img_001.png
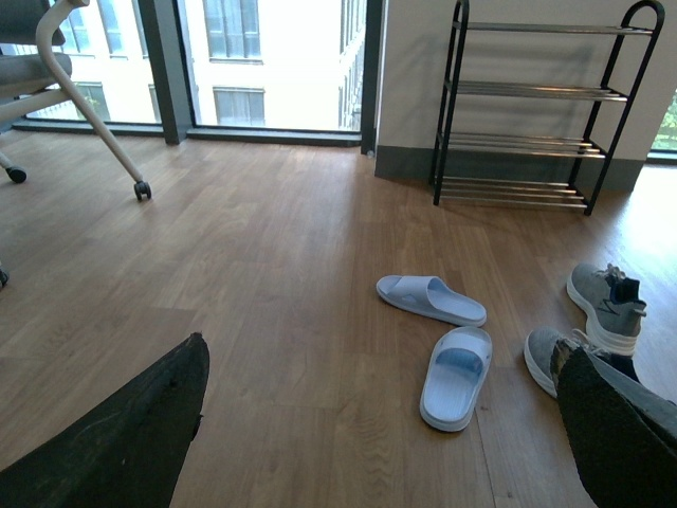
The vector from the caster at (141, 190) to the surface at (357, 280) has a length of 816 millimetres.
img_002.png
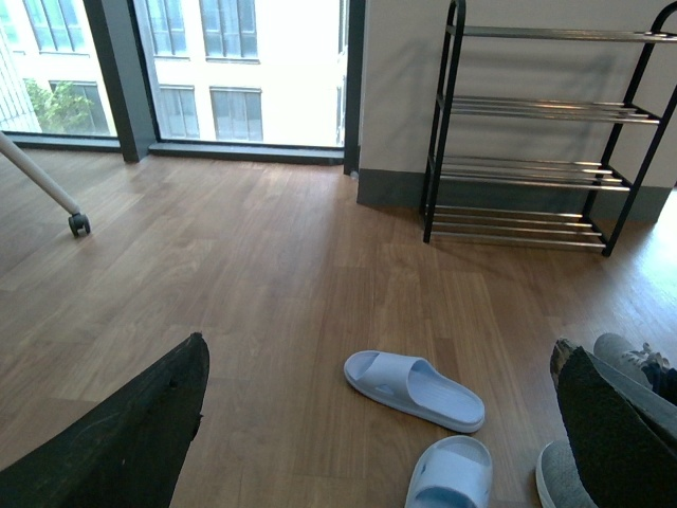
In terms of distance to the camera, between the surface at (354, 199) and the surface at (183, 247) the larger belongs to the surface at (354, 199).
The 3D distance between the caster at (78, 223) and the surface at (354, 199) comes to 815 millimetres.
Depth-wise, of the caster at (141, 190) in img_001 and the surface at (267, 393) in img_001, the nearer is the surface at (267, 393) in img_001.
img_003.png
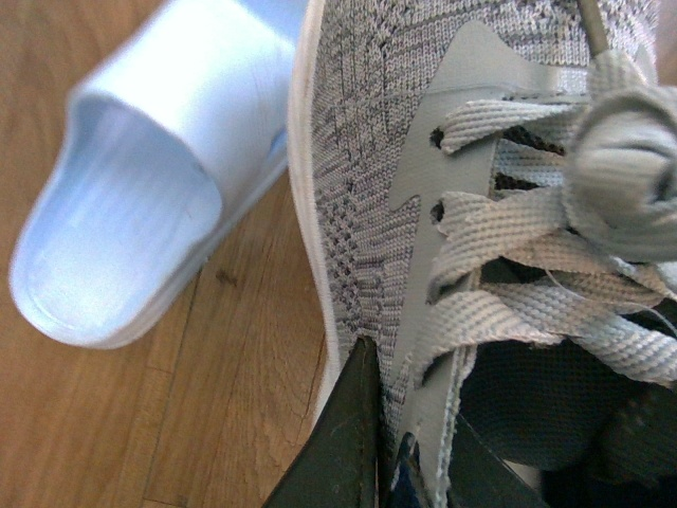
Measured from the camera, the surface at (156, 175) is 217 millimetres away.
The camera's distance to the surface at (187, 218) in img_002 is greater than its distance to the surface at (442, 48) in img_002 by 179 millimetres.
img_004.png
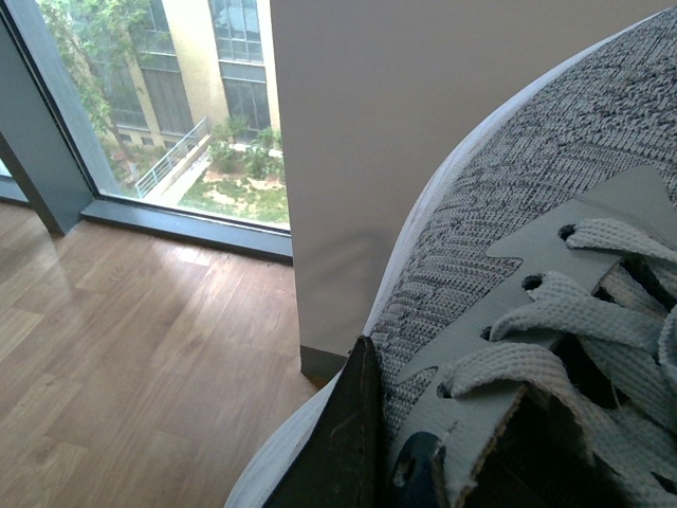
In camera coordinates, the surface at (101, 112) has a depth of 1238 millimetres.
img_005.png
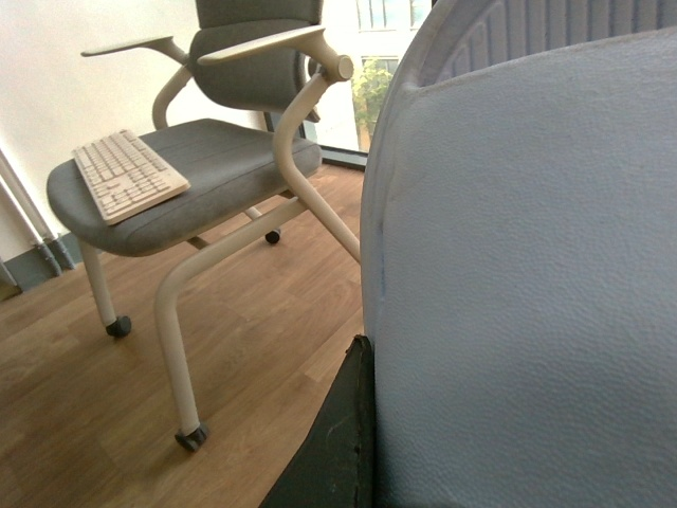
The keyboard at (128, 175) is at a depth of 677 millimetres.
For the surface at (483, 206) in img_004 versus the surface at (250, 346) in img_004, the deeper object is the surface at (250, 346) in img_004.
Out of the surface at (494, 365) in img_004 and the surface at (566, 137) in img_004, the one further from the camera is the surface at (566, 137) in img_004.
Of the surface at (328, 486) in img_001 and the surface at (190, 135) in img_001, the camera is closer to the surface at (328, 486) in img_001.
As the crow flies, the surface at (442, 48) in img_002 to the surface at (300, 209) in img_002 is 593 millimetres.
